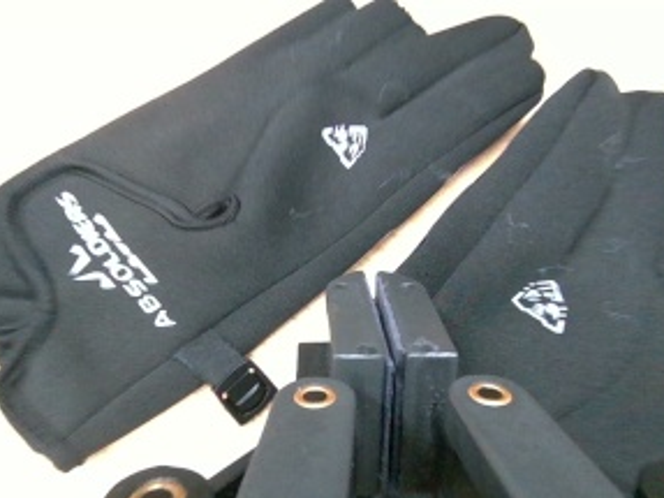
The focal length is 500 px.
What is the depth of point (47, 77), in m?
0.200
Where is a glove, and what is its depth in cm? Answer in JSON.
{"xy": [126, 267], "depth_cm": 13.5}
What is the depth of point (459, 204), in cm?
15.0
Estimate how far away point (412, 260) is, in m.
0.144
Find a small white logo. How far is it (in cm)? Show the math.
Position in the image: (537, 299)
Opposite edges: (526, 288), (566, 315)
Span in pixels = √((566 − 526)² + (315 − 288)²) = 48 px
Real span ≈ 1.2 cm
Distance from the camera = focal length × real span ÷ span in pixels = 500 × 1.2 ÷ 48 = 12.5 cm
